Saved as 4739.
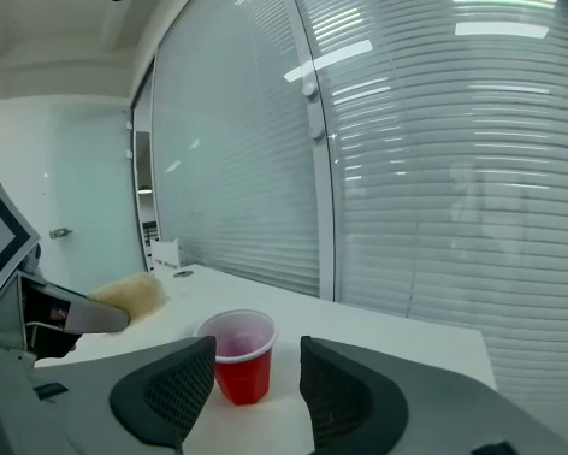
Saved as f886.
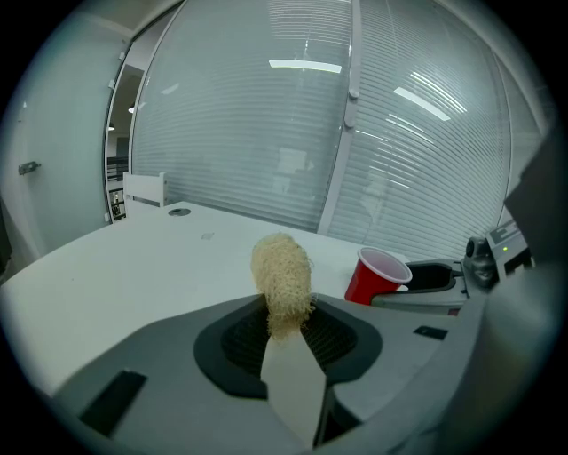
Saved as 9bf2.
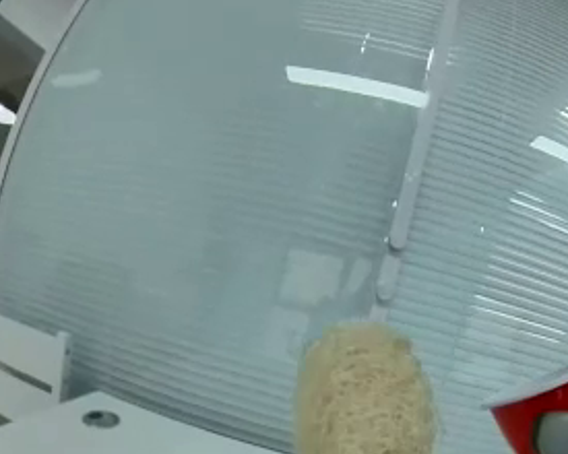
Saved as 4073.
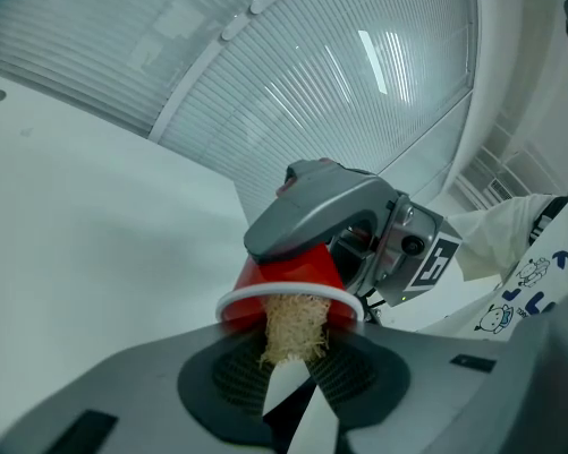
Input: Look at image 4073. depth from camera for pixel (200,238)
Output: approx. 318 millimetres
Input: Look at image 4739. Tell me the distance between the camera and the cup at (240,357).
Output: approx. 113 millimetres
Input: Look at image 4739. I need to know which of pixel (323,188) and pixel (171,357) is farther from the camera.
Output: pixel (323,188)
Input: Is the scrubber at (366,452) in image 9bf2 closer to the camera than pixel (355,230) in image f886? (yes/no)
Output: yes
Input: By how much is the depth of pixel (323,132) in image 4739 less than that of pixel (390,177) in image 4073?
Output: 734 millimetres
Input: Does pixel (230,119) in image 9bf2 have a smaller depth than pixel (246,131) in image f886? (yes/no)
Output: no
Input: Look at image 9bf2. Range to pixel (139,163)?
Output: approx. 708 millimetres
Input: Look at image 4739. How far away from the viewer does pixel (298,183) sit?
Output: approx. 418 millimetres
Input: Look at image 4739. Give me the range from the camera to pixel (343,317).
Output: approx. 268 millimetres
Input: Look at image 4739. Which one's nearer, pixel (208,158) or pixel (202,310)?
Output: pixel (202,310)
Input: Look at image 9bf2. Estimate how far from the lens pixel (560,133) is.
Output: approx. 543 millimetres
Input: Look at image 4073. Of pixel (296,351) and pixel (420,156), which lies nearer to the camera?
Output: pixel (296,351)
